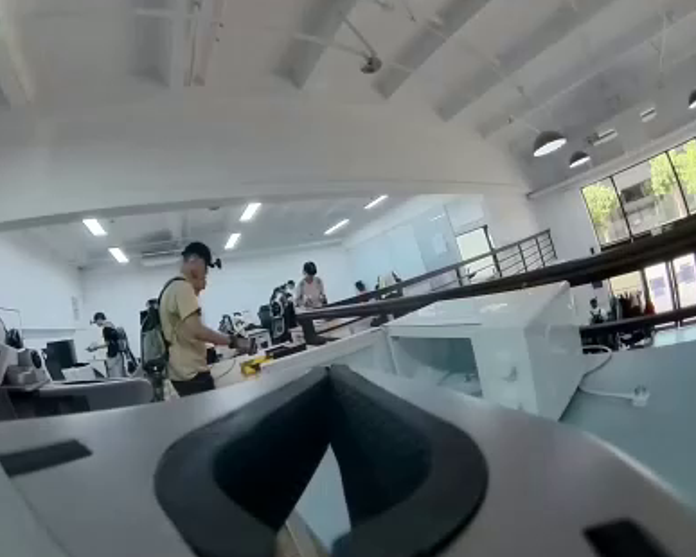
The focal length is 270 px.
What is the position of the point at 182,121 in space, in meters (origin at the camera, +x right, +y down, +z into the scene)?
(-1.542, -1.420, 1.988)

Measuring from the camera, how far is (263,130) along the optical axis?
95.12 inches

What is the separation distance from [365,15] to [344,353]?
3061 mm

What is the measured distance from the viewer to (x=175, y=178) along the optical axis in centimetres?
193.4

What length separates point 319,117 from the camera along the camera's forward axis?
9.229 ft

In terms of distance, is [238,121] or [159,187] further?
[238,121]

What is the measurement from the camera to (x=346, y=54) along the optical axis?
2.453 m

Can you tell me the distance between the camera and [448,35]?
235.4cm

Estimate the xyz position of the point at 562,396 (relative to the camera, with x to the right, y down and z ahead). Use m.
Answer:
(0.453, 0.265, 0.490)

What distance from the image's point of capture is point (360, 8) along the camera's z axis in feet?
6.014

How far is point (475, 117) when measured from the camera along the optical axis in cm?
420.2

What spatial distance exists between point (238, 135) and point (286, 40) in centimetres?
114.9

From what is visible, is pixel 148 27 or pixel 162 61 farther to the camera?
pixel 162 61

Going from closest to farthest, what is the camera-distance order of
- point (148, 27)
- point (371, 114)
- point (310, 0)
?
point (148, 27), point (310, 0), point (371, 114)

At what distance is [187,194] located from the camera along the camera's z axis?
78.15 inches

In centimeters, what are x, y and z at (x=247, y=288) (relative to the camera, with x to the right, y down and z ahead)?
(-201.8, 23.3, 528.5)

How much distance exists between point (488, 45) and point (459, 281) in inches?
133.33

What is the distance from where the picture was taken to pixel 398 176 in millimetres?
3357

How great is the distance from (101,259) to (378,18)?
6375mm

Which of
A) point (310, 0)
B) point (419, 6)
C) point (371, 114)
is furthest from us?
point (371, 114)

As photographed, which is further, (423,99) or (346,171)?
(423,99)

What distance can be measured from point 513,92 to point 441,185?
2.199 m

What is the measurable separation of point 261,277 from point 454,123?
15.838 feet
